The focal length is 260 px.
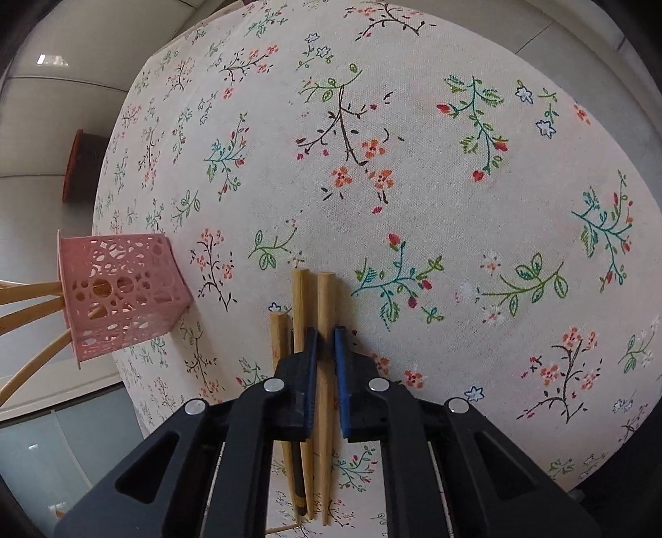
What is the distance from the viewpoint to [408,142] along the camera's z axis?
0.10 m

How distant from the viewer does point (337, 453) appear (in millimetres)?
134

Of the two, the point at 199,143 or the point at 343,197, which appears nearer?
the point at 343,197

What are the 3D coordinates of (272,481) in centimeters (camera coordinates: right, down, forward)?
(-4.9, 18.8, 17.0)

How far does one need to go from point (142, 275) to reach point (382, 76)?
195 mm

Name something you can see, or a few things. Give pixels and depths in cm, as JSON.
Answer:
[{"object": "basket", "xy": [120, 296], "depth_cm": 12.6}]

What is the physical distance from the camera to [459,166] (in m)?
0.09

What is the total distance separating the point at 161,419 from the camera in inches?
10.32

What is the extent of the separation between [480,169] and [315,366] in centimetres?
10.4

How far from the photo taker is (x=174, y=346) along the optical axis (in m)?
0.20

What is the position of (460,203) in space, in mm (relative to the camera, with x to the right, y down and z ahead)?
(55, -29, 91)

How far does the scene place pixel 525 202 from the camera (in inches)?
3.08

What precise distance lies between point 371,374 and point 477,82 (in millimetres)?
136

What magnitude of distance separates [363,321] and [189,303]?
0.14 m

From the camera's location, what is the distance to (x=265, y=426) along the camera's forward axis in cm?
6.2

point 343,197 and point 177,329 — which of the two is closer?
point 343,197

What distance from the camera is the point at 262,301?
0.465 ft
